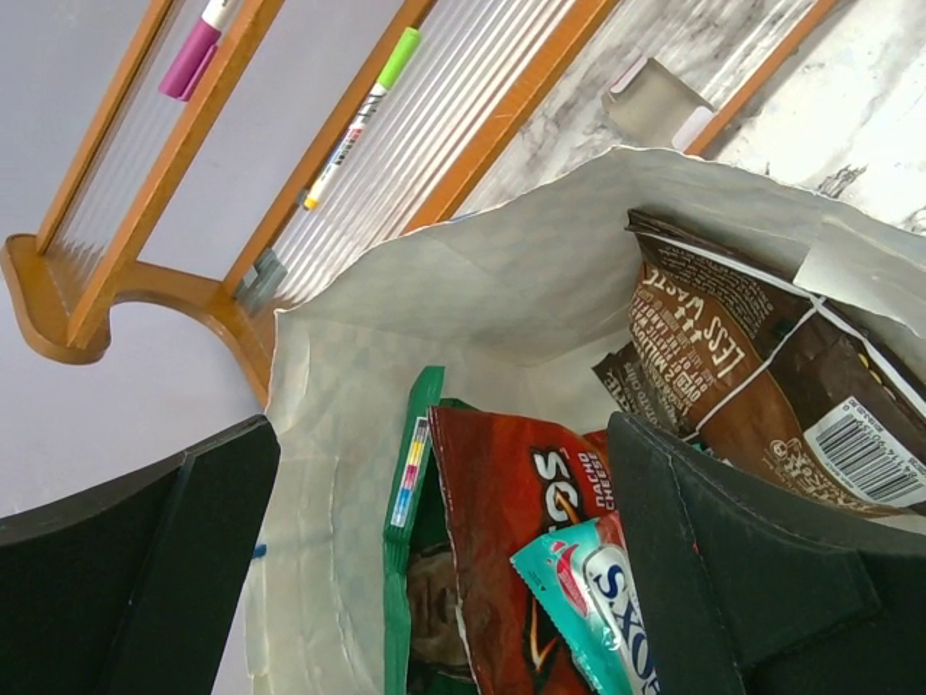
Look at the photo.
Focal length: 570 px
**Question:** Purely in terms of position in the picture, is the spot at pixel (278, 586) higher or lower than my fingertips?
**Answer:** Lower.

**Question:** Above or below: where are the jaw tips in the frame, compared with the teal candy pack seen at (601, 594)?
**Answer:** Above.

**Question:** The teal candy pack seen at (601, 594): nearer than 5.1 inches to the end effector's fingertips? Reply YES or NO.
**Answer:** NO.

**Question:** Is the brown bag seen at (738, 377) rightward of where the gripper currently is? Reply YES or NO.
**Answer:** YES.

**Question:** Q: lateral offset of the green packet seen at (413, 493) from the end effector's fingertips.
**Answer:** 0.7 inches left.

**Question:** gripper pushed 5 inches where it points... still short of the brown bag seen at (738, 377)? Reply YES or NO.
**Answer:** NO.

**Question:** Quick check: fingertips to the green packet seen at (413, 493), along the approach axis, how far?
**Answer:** 1.7 inches.

